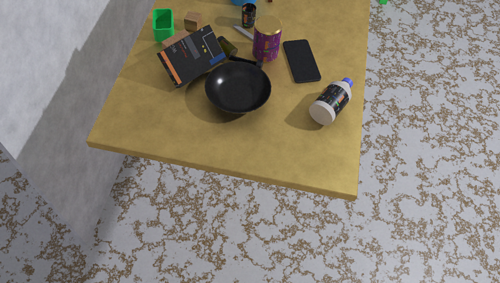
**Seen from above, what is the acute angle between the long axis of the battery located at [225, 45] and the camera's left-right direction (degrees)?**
48

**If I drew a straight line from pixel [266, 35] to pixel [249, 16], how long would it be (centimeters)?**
14.9

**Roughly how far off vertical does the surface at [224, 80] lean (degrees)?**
58

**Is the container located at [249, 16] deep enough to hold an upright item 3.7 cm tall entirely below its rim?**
yes

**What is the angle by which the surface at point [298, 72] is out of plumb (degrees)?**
90

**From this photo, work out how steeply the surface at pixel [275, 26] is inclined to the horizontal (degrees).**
0

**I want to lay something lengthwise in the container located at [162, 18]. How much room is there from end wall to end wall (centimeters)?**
7.9

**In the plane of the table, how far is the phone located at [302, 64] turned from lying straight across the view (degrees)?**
79

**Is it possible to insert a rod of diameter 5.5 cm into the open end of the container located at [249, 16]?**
no

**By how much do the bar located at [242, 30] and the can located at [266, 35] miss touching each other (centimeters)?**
0.9

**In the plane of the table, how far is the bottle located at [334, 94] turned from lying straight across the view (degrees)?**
53

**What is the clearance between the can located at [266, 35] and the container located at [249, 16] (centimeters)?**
6.8

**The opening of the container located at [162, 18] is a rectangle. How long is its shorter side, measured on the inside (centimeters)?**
4.8

